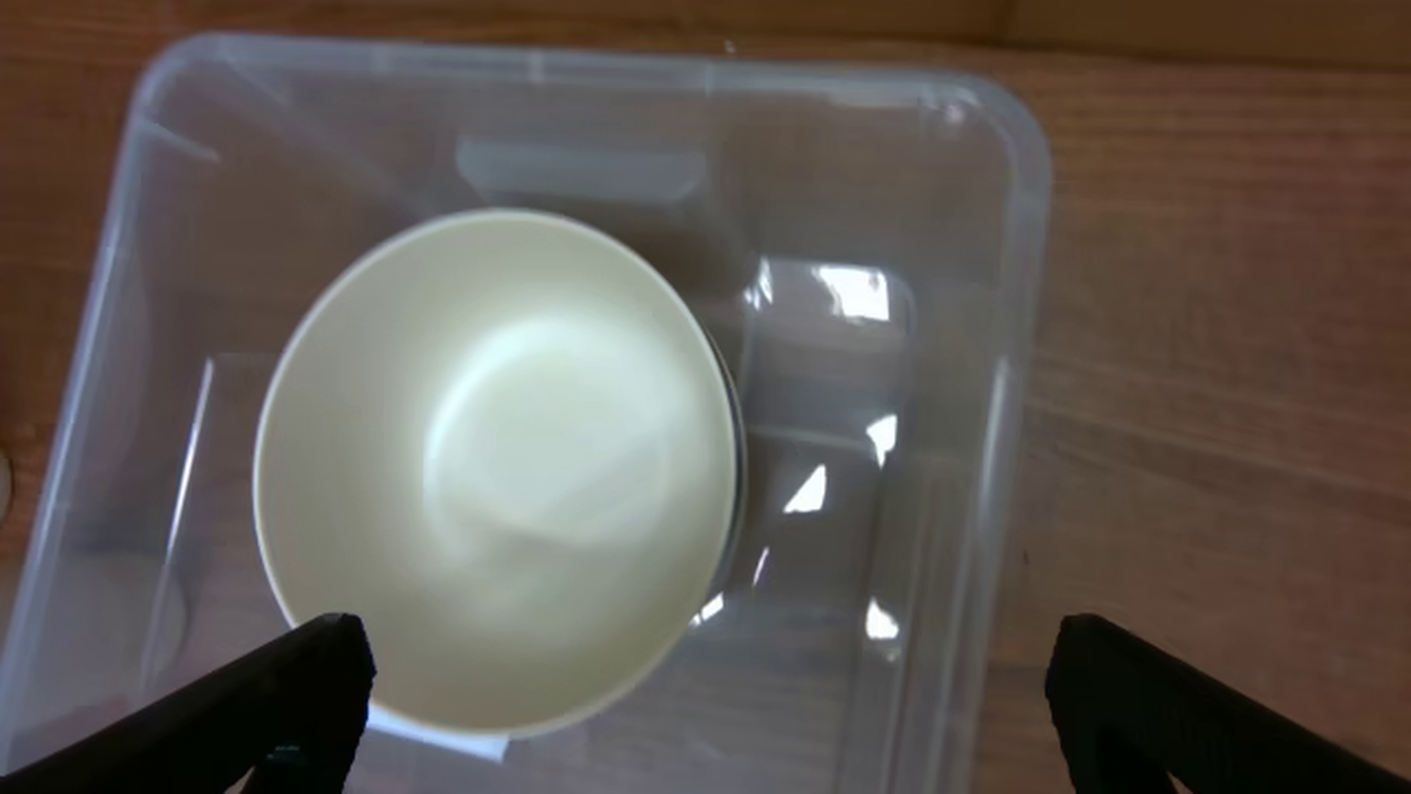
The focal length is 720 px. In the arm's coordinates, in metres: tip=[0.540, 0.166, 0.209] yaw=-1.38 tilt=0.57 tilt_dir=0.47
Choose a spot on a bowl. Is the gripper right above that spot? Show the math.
Bowl: at (497, 442)
Where the gripper would land: (786, 533)
Offset right in the image ~ -0.117 m
Offset up in the image ~ 0.038 m
Image right, in the arm's axes = (cos(yaw), sin(yaw)) = (cos(-1.38), sin(-1.38)) = (0.190, -0.982)
Image up, in the arm's axes = (-sin(yaw), cos(yaw)) = (0.982, 0.190)
Move = offset right * image right + offset up * image up = -0.117 * (0.190, -0.982) + 0.038 * (0.982, 0.190) = (0.015, 0.122) m
Target = tip + move = (0.540, 0.166) + (0.015, 0.122) = (0.555, 0.288) m
Length of the move = sqrt(0.015**2 + 0.122**2) = 0.123 m
Lined up (within 0.02 m)? 0.123 >= 0.02, so no
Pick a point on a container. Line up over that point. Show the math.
Container: at (825, 190)
Where the gripper would land: (786, 533)
Offset right in the image ~ 0.019 m
Offset up in the image ~ 0.113 m
Image right, in the arm's axes = (cos(yaw), sin(yaw)) = (cos(-1.38), sin(-1.38)) = (0.190, -0.982)
Image up, in the arm's axes = (-sin(yaw), cos(yaw)) = (0.982, 0.190)
Move = offset right * image right + offset up * image up = 0.019 * (0.190, -0.982) + 0.113 * (0.982, 0.190) = (0.115, 0.003) m
Target = tip + move = (0.540, 0.166) + (0.115, 0.003) = (0.655, 0.169) m
Length of the move = sqrt(0.115**2 + 0.003**2) = 0.115 m
Lined up already (within 0.02 m)? 0.115 >= 0.02, so no
